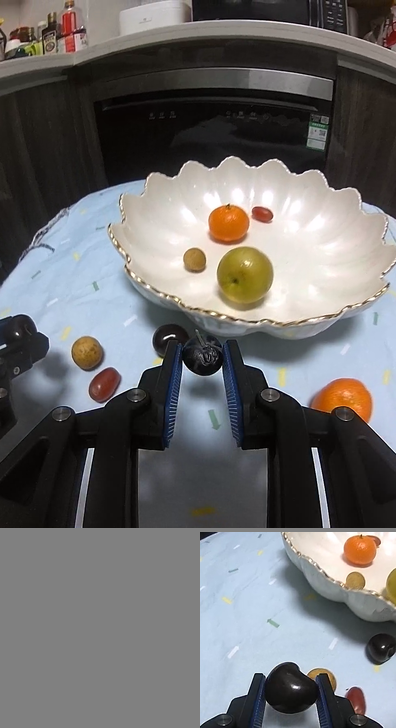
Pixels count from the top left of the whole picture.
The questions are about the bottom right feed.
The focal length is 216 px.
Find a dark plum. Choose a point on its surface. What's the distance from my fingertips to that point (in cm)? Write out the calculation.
Where the fingertips would meet: at (289, 681), depth ~ 13.1 cm
Dark plum: at (291, 693), depth ~ 10.3 cm
Forward = object depth - fingertip depth = 10.3 - 13.1 = -2.8 cm
Right of the fingertips ~ 0.1 cm
Down from the fingertips ~ -0.1 cm
Distance = sqrt(forward**2 + right**2 + down**2) = sqrt((-2.8)**2 + 0.1**2 + (-0.1)**2) = 2.8 cm
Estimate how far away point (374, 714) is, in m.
0.157
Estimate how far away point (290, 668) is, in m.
0.111
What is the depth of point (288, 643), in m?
0.207
